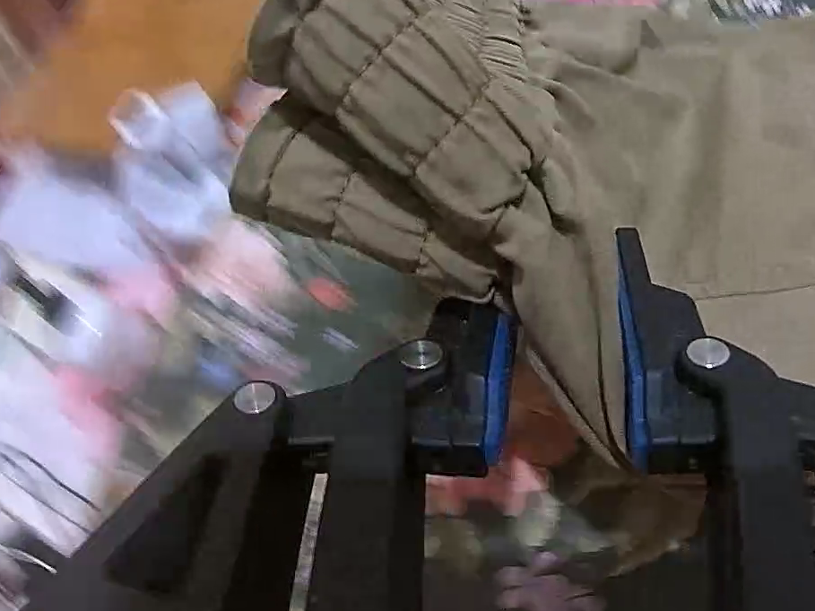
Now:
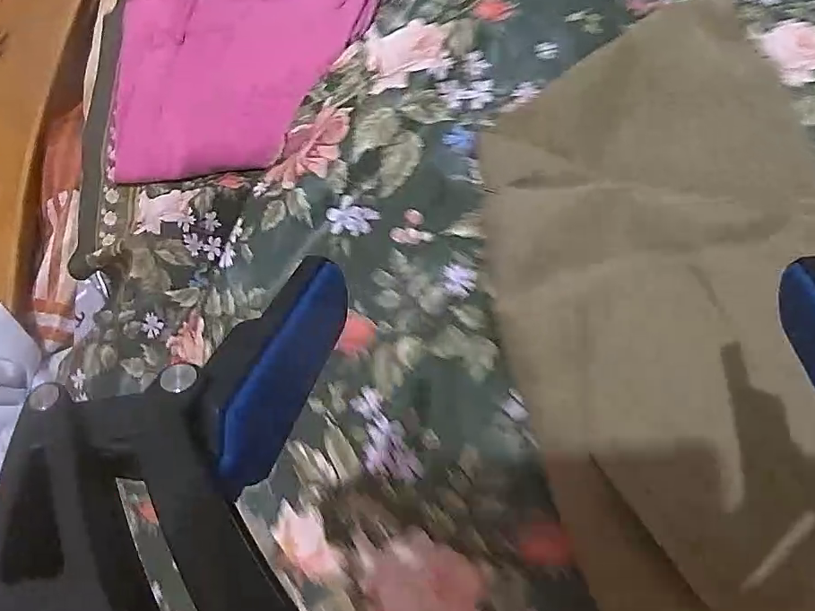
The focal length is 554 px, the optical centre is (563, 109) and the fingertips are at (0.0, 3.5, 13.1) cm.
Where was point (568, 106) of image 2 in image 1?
out of view
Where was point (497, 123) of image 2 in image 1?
[784, 23]
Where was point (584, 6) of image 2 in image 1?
out of view
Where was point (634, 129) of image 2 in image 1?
out of view
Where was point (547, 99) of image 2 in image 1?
out of view
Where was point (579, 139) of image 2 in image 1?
out of view
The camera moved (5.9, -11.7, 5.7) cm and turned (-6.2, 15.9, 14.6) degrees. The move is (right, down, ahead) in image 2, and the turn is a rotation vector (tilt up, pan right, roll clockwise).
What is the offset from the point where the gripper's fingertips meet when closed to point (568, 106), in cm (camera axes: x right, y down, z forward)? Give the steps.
Same point in image 1: out of view, so can't triangulate
Depth by eye: about 27.4 cm
Right of the camera = (x - centre x) * depth / focal length = (568 - 563) * 27.4 / 554 = 0.2 cm
Down from the camera = (y - centre y) * depth / focal length = (106 - 109) * 27.4 / 554 = -0.1 cm
Offset = (right, down, depth) - fingertips = (0.2, -0.1, 27.4) - (0.0, 3.5, 13.1) = (0.2, -3.6, 14.3) cm
Between the fingers? no
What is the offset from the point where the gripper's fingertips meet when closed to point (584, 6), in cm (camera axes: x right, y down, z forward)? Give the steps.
Same point in image 1: out of view, so can't triangulate
Depth by eye: about 32.3 cm
Right of the camera = (x - centre x) * depth / focal length = (584 - 563) * 32.3 / 554 = 1.2 cm
Down from the camera = (y - centre y) * depth / focal length = (6 - 109) * 32.3 / 554 = -6.0 cm
Offset = (right, down, depth) - fingertips = (1.2, -6.0, 32.3) - (0.0, 3.5, 13.1) = (1.2, -9.5, 19.2) cm
Between the fingers? no
